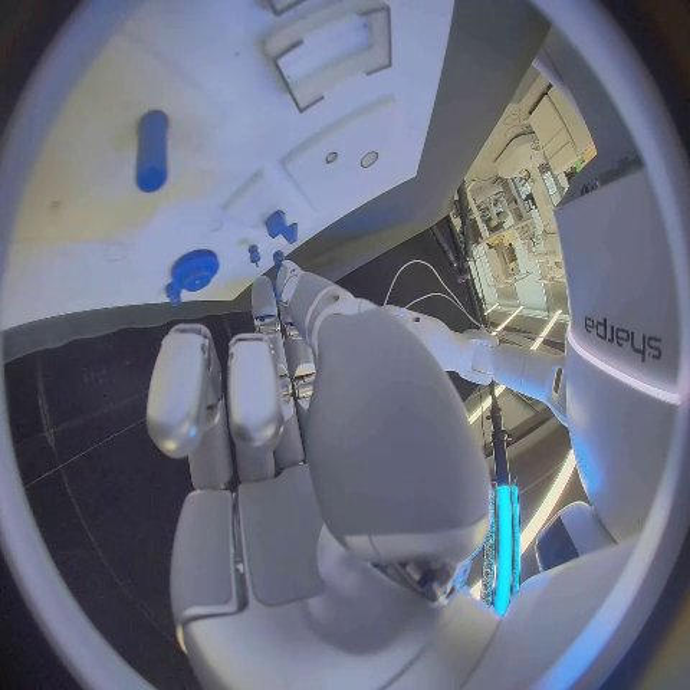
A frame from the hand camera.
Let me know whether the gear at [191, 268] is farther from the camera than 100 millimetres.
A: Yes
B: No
A
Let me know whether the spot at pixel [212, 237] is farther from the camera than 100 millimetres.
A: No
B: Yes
B
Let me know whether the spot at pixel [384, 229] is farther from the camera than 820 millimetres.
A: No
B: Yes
A
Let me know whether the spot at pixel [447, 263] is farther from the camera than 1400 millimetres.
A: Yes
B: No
B
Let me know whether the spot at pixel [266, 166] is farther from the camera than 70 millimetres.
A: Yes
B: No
A
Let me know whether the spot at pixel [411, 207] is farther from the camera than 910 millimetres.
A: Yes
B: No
B
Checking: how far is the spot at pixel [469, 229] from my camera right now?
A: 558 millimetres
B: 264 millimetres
A
